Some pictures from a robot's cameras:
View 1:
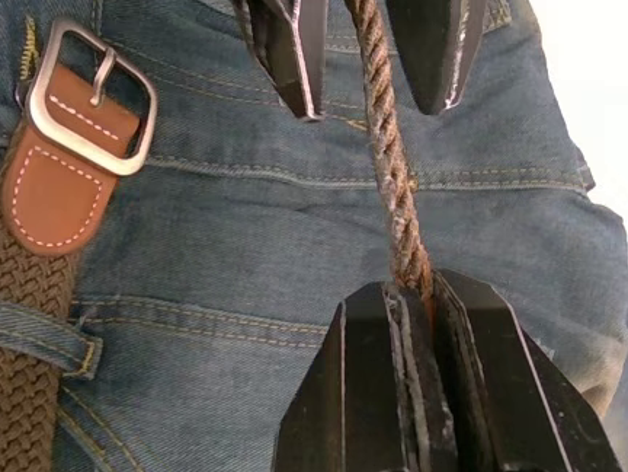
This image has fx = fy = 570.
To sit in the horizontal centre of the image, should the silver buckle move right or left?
right

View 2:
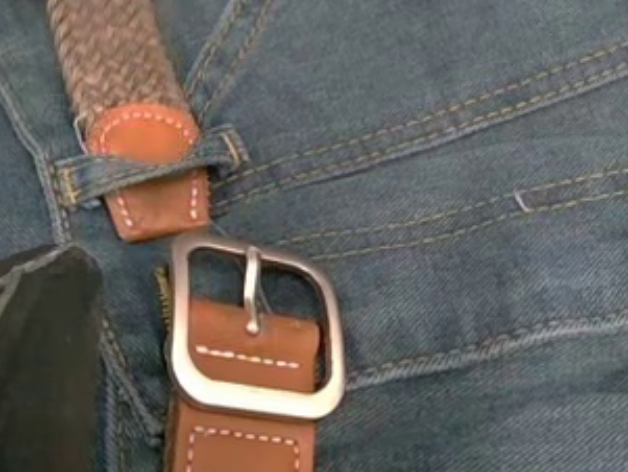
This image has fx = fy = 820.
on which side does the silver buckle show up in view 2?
left

